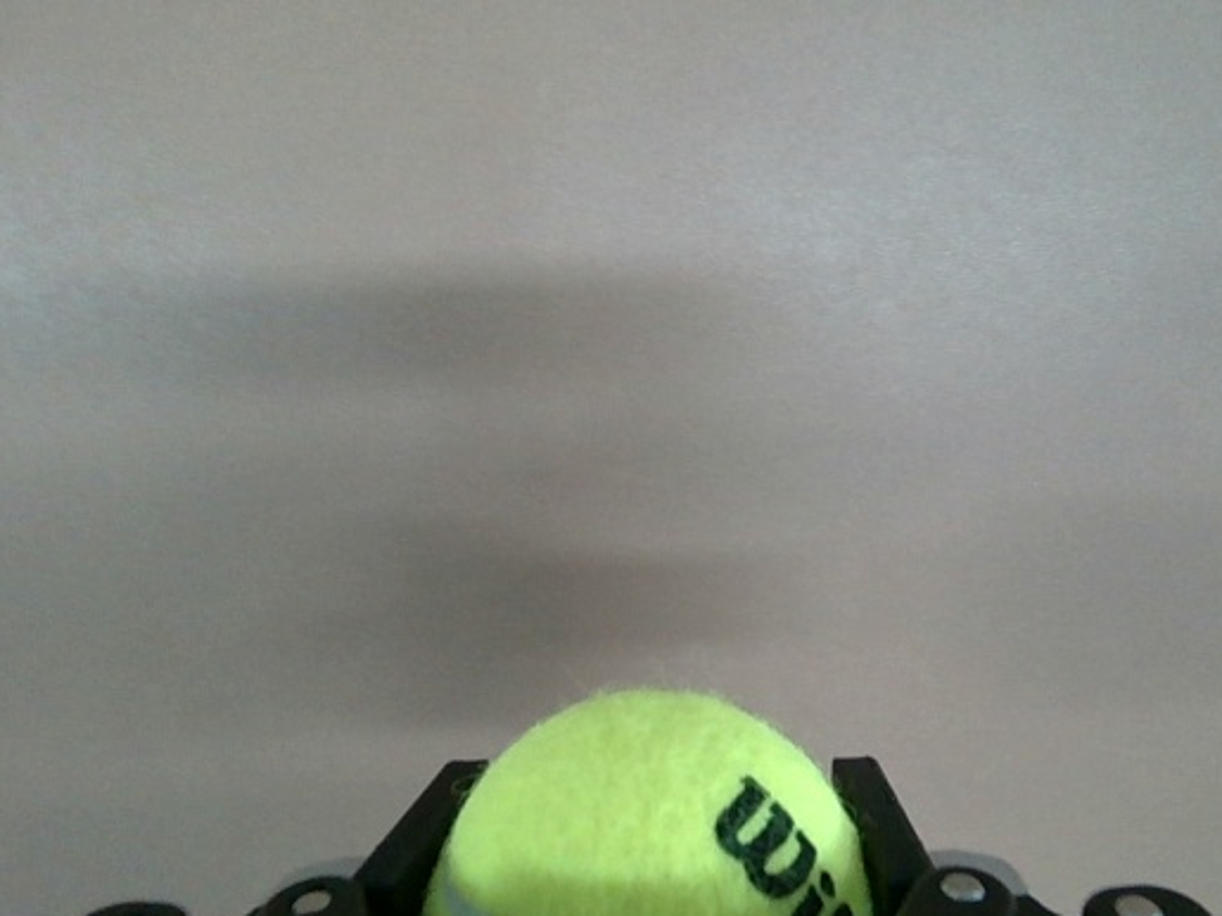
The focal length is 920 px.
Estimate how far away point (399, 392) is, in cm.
27.8
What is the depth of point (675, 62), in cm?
26.1
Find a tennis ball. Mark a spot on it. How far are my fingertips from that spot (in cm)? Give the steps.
Where the fingertips would meet: pixel (661, 793), depth ≈ 16.4 cm
Tennis ball: pixel (651, 864), depth ≈ 10.6 cm
Forward = object depth − fingertip depth = 10.6 − 16.4 = -5.8 cm
Right of the fingertips ≈ 0.3 cm
Down from the fingertips ≈ -1.3 cm
Distance = √(forward² + right² + down²) = √((-5.8)² + 0.3² + (-1.3)²) = 6.0 cm
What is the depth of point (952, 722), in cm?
30.5
